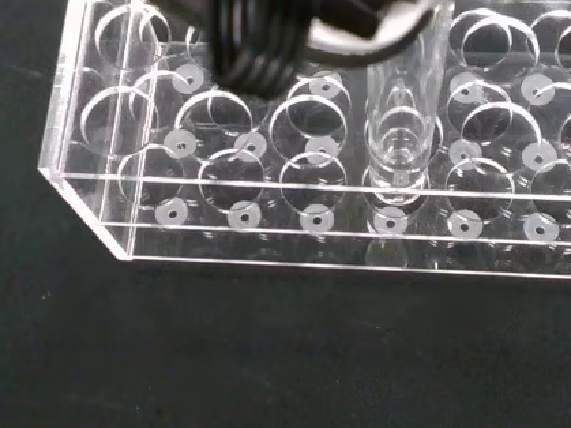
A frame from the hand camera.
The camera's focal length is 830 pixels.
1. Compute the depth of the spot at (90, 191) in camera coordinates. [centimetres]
22.6
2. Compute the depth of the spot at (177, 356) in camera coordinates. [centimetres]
25.9
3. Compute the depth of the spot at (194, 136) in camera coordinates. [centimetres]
27.6
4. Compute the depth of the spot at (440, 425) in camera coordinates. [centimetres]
24.7
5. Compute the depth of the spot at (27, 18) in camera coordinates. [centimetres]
30.5
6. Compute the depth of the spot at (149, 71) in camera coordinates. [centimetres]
27.8
